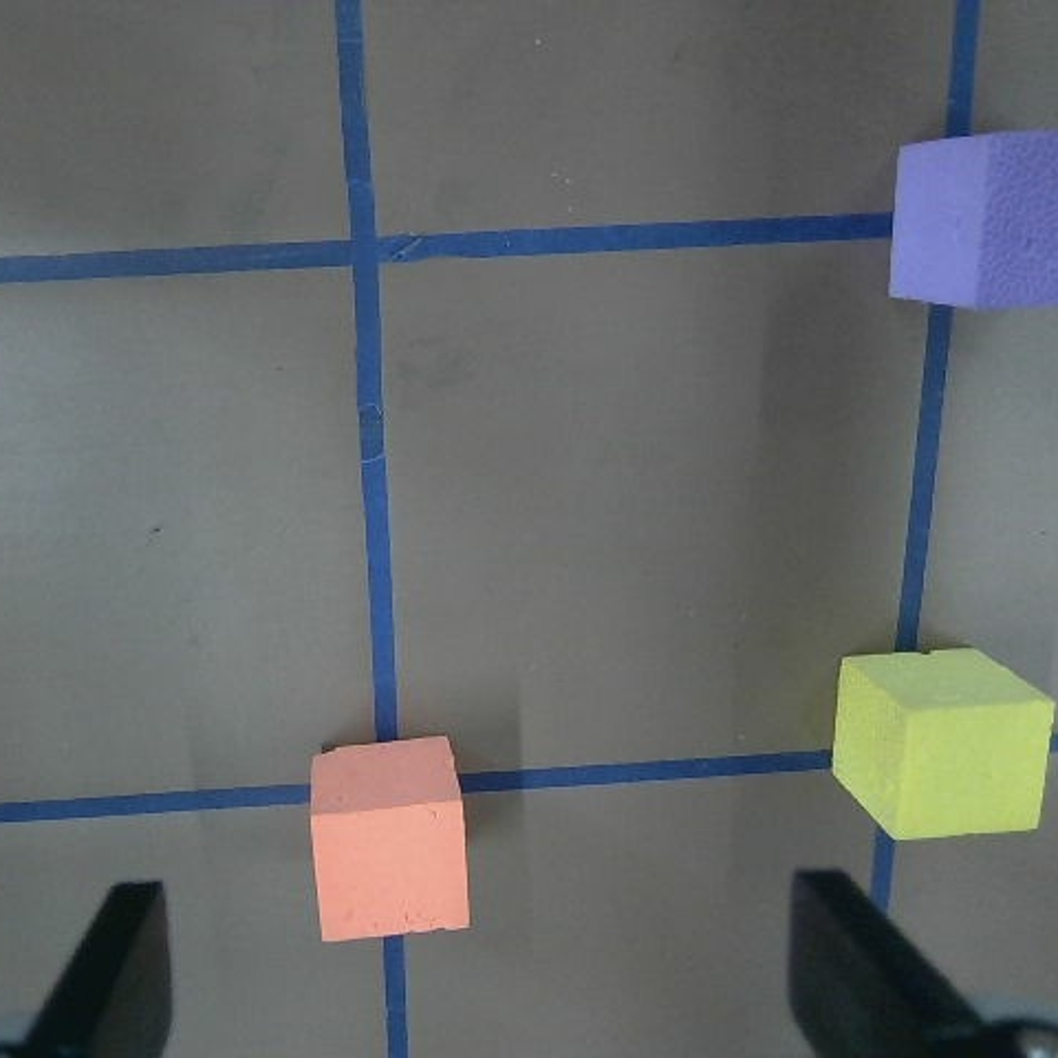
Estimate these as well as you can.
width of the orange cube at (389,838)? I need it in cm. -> Approximately 6 cm.
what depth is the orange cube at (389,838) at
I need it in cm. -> Maybe 41 cm.
